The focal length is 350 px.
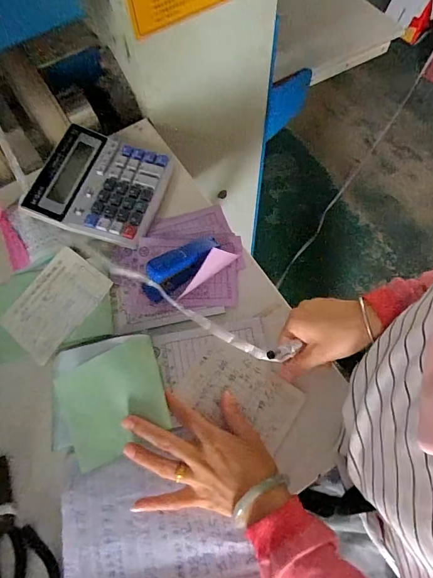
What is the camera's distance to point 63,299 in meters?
0.45

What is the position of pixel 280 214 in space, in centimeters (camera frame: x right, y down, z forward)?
(27.2, -31.8, 149.8)

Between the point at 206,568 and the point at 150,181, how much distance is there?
45.8 centimetres

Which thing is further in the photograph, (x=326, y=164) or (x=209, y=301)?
(x=326, y=164)

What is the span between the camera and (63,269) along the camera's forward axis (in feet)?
1.50

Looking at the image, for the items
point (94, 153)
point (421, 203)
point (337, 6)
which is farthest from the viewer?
point (421, 203)

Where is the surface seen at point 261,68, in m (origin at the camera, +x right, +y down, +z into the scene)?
(0.081, -0.396, 0.630)

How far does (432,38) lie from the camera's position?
1766 mm

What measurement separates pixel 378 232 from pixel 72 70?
1.31 meters

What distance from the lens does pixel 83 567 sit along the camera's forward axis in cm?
34.5

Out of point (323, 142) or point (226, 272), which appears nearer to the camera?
point (226, 272)

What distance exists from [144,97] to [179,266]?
0.980 feet

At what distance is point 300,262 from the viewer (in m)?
1.45

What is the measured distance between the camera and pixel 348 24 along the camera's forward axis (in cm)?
101.2

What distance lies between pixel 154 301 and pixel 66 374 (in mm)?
131

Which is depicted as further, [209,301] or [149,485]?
[209,301]

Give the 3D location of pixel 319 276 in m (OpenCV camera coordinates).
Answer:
(0.421, -0.050, 1.440)

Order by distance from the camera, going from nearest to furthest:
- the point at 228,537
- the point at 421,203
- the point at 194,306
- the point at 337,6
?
the point at 228,537, the point at 194,306, the point at 337,6, the point at 421,203

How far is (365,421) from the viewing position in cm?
29.1

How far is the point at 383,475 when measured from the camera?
253 millimetres

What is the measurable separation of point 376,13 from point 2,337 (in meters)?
1.38

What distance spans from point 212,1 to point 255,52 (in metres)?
0.14

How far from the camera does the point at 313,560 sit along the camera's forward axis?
0.933ft
